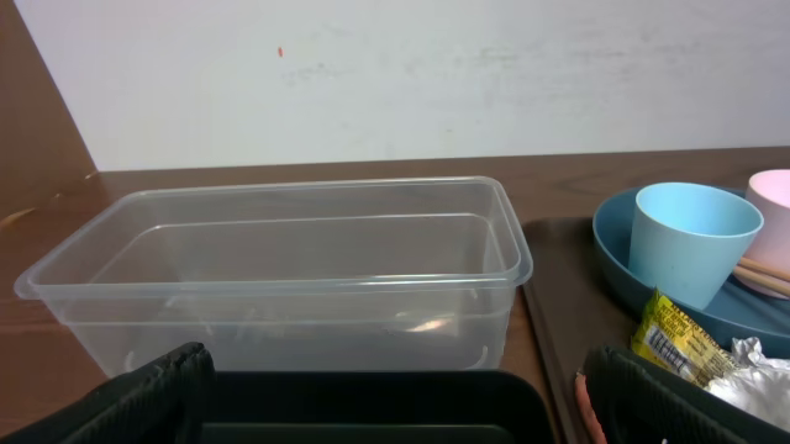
<question>need to line the fingers up with the blue plate @ (744, 313), which way, left or right? Tell me briefly.</question>
<answer>The blue plate @ (744, 313)? right.</answer>
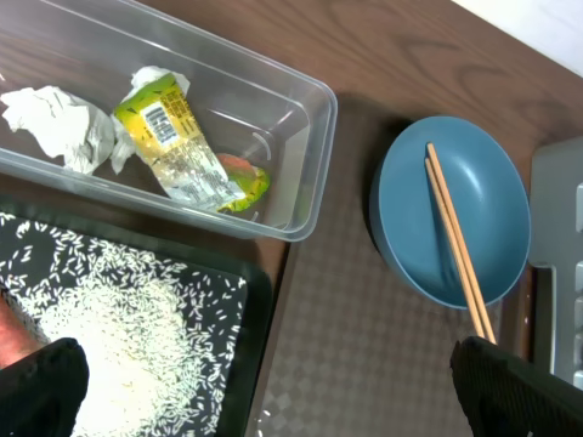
<question>need to line the fingers up with the carrot @ (10, 341), which way, left or right? Tell me briefly.</question>
<answer>The carrot @ (10, 341)? left.</answer>
